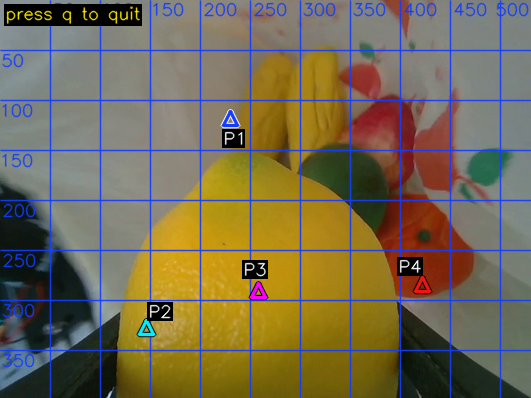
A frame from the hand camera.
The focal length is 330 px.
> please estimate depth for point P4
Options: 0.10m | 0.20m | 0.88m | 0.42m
0.20m
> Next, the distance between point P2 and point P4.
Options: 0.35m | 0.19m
0.19m
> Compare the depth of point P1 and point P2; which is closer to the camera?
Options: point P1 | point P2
point P2
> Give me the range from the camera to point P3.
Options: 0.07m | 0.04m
0.07m
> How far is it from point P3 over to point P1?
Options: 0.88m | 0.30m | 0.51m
0.30m
